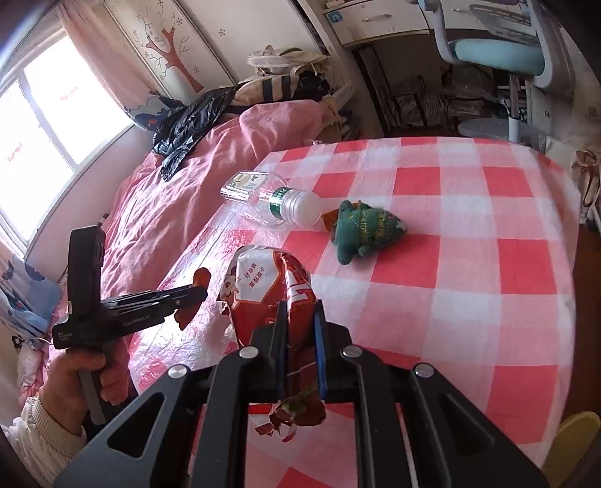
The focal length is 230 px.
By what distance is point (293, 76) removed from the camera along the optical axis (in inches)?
22.77

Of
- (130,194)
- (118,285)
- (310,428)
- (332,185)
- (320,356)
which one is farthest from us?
(130,194)

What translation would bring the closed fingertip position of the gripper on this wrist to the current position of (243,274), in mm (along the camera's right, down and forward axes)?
(-37, -23, 13)

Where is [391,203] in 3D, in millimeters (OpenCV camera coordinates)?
(97, -52, 231)

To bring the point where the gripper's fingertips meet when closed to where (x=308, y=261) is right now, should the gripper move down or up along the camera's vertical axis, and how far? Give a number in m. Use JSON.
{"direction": "up", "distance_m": 0.027}

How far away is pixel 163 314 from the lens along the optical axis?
180mm

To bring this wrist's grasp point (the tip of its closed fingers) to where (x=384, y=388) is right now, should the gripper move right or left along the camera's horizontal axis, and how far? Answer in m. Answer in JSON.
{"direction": "right", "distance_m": 0.024}

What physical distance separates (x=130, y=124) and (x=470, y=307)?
6.026ft

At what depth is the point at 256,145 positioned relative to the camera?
1.591 feet

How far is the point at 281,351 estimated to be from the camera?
0.08m

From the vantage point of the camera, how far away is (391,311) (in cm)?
16.3

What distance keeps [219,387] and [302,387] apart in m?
0.05

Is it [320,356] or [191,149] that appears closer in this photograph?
[320,356]

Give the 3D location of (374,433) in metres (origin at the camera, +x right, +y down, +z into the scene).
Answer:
(0.018, 0.043, 0.041)

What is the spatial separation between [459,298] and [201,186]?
0.46 m

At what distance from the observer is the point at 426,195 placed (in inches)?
8.43

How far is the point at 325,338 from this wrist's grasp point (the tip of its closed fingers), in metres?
0.04

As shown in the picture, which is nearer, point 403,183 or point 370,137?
point 403,183

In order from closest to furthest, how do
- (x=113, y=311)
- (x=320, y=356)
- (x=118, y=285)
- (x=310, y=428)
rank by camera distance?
(x=320, y=356) → (x=310, y=428) → (x=113, y=311) → (x=118, y=285)

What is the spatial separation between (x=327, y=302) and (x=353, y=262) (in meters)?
0.04

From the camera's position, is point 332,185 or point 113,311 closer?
point 113,311

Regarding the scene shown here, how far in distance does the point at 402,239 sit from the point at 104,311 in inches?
11.08

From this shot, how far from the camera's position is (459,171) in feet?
0.69

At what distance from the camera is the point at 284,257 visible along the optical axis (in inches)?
5.39

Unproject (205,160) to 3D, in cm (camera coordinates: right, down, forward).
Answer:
(-25.6, -24.9, 55.3)

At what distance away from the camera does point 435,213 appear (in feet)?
0.64

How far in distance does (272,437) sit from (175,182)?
0.59 m
